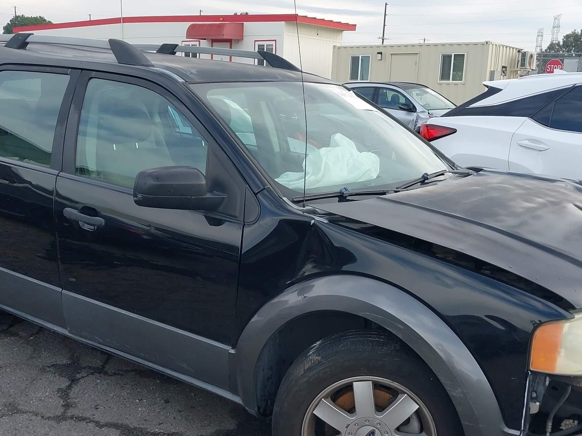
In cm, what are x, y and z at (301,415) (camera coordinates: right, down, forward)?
(4, 76, 263)

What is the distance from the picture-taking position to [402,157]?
3.64 meters

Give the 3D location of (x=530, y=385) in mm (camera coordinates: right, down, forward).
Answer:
(809, 565, 2329)

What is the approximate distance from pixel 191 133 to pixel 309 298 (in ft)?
3.20

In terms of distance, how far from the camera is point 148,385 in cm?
378

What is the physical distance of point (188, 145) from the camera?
3.12 m

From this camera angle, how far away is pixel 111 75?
339cm

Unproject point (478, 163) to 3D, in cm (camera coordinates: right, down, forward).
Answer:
(157, -46, 589)

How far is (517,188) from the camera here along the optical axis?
10.9ft

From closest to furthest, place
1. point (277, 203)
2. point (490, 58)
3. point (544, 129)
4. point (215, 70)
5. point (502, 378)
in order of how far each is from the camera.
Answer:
1. point (502, 378)
2. point (277, 203)
3. point (215, 70)
4. point (544, 129)
5. point (490, 58)

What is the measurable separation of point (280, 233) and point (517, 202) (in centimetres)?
108

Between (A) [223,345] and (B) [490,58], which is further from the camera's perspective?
(B) [490,58]

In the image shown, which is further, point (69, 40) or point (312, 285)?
point (69, 40)

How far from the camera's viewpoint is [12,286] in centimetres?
375

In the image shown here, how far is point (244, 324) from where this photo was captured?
2862mm

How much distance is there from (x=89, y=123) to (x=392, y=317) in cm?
185

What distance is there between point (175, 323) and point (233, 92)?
1130 mm

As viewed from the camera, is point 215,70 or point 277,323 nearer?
point 277,323

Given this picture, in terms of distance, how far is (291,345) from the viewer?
2.92m

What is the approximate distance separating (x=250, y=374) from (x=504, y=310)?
1092mm

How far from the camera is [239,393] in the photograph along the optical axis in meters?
2.94

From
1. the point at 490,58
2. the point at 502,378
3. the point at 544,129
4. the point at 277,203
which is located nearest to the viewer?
the point at 502,378

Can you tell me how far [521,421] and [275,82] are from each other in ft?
6.81
